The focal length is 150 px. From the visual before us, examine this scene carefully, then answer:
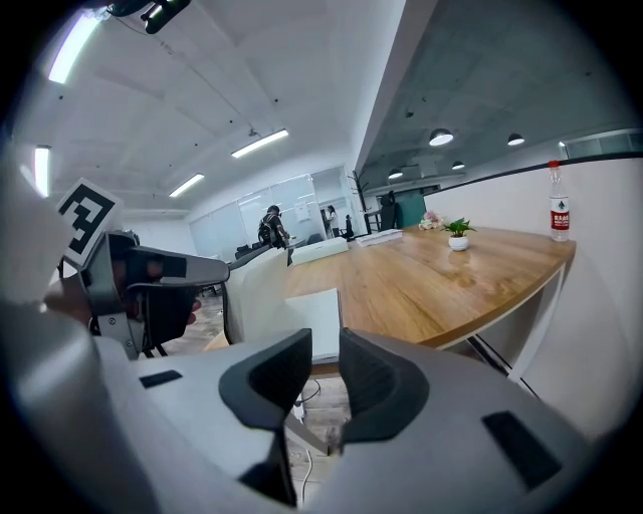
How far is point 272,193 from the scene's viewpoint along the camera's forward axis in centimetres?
391.8

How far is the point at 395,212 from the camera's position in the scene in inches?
64.69

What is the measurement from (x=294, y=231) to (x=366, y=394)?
4137mm

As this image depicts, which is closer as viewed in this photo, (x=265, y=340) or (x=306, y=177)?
(x=265, y=340)

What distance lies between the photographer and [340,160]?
3.576 meters

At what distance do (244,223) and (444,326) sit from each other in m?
4.782

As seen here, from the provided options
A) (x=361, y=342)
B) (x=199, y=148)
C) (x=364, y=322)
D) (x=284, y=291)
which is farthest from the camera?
(x=199, y=148)

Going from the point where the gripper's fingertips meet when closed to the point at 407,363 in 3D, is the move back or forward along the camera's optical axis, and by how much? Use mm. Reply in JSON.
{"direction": "back", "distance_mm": 52}

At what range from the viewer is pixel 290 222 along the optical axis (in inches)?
158.67

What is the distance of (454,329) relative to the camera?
15.3 centimetres

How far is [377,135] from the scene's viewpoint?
6.587 ft

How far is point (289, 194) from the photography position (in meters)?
3.910

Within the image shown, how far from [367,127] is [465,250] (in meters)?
2.356

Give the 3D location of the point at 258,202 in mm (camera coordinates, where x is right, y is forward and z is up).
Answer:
(-1870, 3986, 1486)

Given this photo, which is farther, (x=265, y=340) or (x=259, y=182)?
(x=259, y=182)

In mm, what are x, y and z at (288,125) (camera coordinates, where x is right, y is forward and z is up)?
(-830, 2845, 2965)

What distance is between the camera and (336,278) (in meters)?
0.464

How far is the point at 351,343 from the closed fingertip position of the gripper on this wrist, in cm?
3.1

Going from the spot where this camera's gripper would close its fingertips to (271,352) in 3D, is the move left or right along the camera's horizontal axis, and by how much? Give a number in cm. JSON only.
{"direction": "left", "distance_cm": 2.0}

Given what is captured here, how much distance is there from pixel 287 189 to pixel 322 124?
184.4cm

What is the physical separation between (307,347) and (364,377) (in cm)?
4.2

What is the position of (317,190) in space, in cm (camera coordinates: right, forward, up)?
(-19.3, 401.7, 178.4)

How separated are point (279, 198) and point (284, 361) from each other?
435.9cm

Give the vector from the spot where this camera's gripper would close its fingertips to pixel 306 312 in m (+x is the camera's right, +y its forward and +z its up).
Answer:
(-0.030, 0.197, -0.067)

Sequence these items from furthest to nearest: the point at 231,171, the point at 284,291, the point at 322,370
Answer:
the point at 231,171, the point at 284,291, the point at 322,370

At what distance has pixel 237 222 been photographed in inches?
161.67

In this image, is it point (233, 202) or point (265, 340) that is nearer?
point (265, 340)
